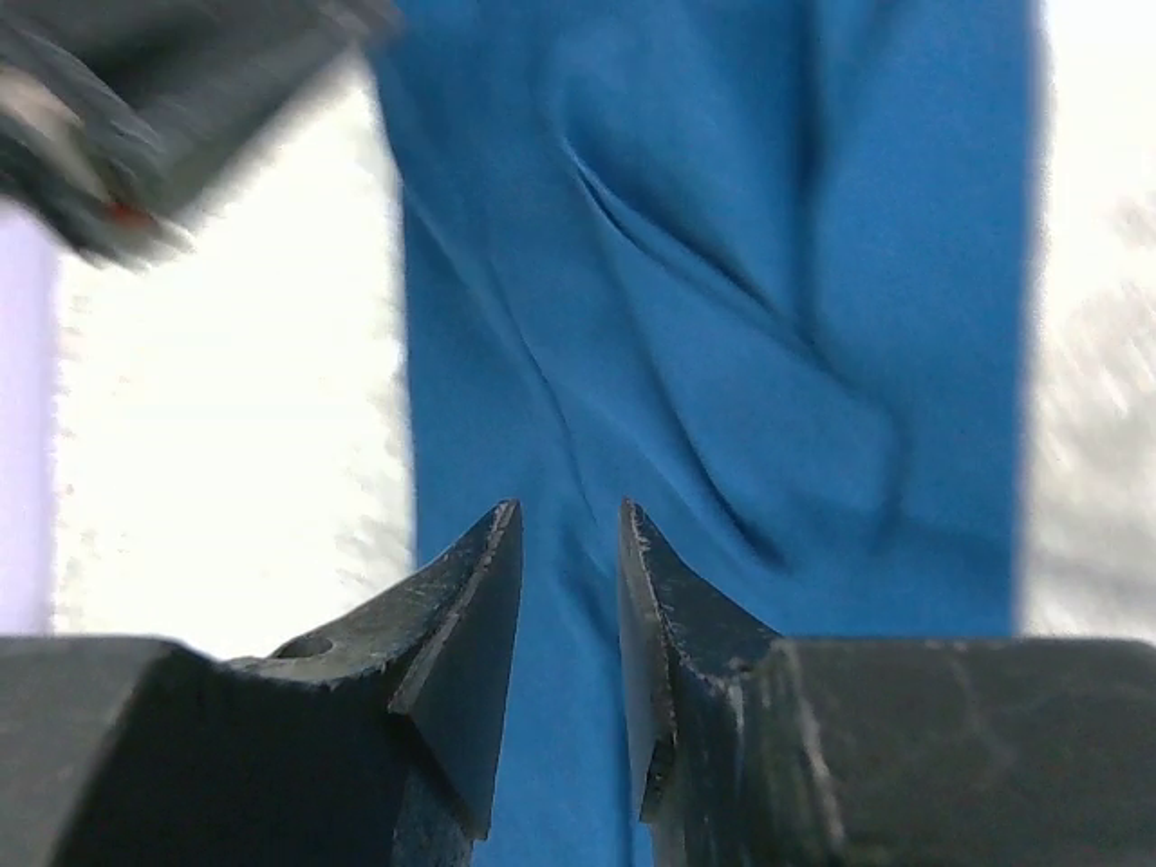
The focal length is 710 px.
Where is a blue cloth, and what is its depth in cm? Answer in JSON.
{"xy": [716, 233], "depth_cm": 20.8}
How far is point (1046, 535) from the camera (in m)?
0.178
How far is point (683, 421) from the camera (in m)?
0.227
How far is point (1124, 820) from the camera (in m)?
0.029
